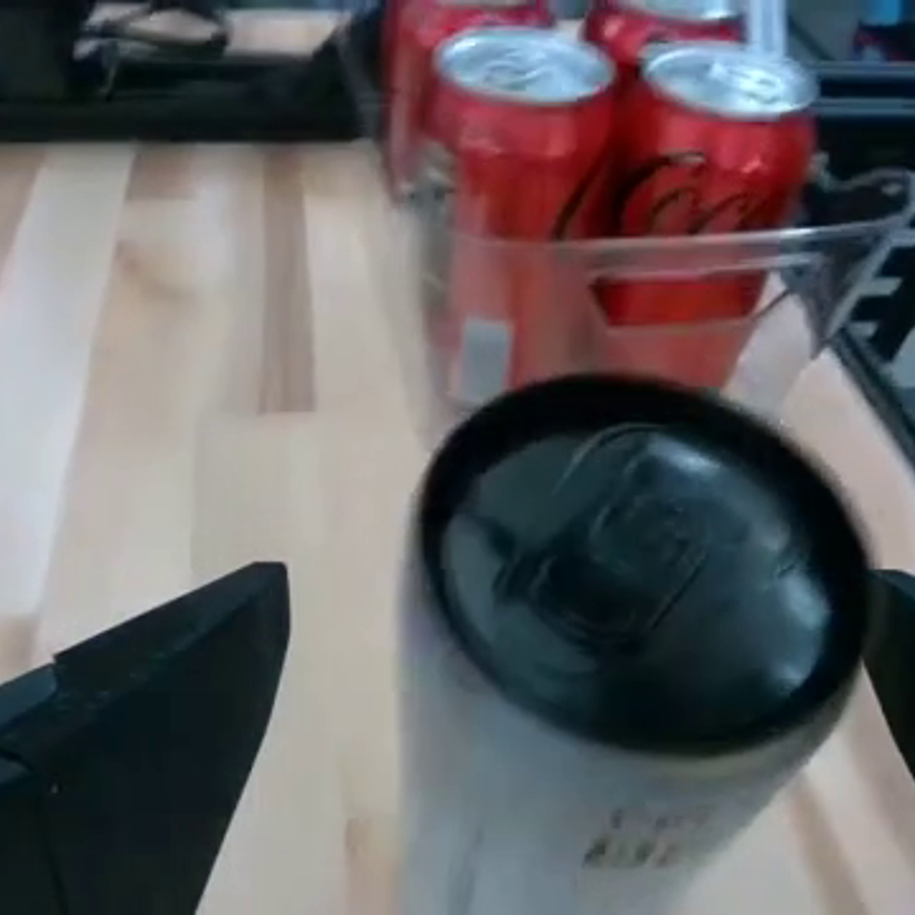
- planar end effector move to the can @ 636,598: Right: 0.6 cm; up: 0.7 cm
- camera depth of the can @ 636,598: 9.8 cm
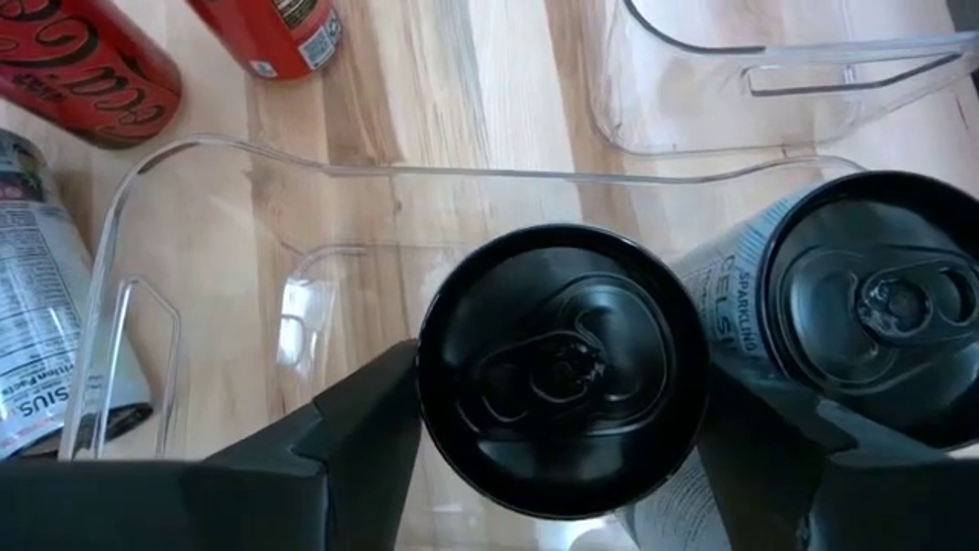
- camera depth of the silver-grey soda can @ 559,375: 8.8 cm
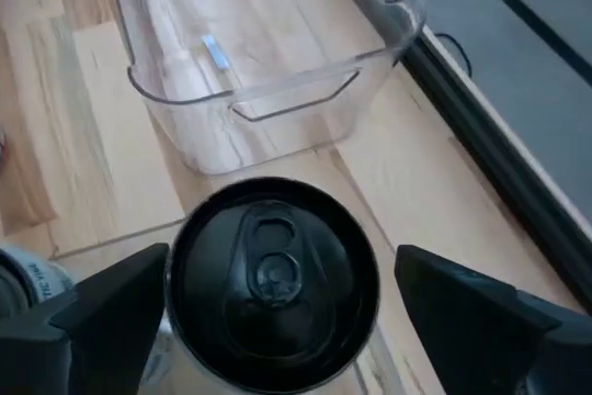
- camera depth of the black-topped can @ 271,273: 10.0 cm
